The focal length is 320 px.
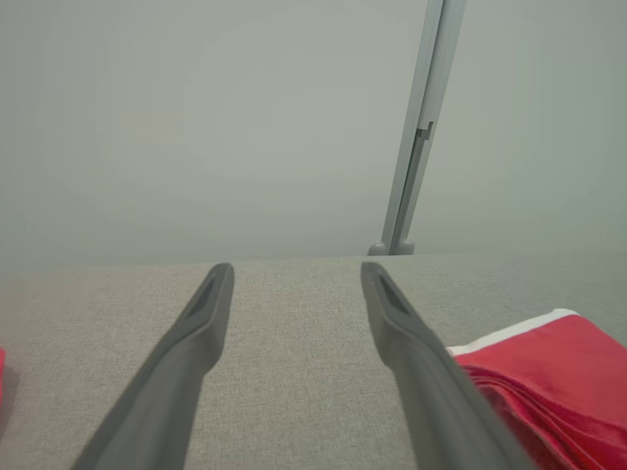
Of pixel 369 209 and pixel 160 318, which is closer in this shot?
pixel 160 318

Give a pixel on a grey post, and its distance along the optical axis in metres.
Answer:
[417,131], 0.662 metres

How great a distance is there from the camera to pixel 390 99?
2.009ft

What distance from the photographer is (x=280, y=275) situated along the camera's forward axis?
0.372 metres

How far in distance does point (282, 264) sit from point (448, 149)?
0.483 meters

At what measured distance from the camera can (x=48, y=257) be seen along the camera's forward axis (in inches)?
23.04

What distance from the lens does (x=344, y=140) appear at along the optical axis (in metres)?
0.627

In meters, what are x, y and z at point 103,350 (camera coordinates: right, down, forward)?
(-0.166, 0.091, 0.240)

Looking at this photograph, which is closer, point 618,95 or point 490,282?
point 490,282

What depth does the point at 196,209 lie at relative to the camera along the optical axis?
0.617 m

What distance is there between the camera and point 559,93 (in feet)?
2.221

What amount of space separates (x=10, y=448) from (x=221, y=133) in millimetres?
504

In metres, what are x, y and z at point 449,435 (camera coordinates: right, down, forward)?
(0.024, 0.036, 0.056)

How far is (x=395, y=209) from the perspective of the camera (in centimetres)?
72.7

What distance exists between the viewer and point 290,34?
52.8 cm

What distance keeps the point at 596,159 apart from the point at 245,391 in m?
0.952

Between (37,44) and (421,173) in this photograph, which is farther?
(421,173)

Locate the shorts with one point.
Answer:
(570, 372)

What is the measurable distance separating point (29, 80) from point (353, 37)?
1.691ft
